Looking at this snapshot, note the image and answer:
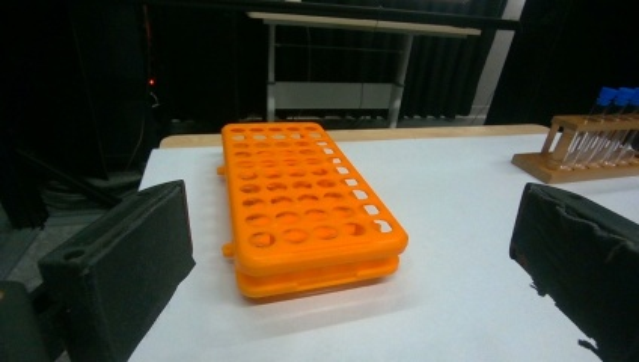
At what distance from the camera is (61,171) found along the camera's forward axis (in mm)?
1170

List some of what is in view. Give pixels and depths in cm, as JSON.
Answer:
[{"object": "orange rack", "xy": [305, 204], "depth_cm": 27.2}]

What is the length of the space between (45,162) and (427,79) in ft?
7.64

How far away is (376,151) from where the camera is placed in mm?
487

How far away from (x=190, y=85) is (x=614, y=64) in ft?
6.15

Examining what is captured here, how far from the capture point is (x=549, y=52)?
4.242 ft

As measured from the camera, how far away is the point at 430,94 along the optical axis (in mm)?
2542

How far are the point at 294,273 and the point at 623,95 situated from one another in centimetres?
47.7

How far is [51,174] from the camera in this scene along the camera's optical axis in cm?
115.3

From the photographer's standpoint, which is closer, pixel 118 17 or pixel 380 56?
pixel 118 17

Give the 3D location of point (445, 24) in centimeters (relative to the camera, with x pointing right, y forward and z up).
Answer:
(48.7, 124.6, 60.1)

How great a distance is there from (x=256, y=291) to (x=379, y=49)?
2130 millimetres

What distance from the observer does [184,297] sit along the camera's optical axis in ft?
0.77

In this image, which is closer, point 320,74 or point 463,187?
point 463,187

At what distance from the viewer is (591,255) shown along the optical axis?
0.06 metres

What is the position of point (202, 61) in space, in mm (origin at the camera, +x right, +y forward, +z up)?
(-599, 1684, 623)

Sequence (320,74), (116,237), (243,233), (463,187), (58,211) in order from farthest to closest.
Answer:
(320,74)
(58,211)
(463,187)
(243,233)
(116,237)

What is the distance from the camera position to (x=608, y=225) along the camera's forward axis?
0.200ft
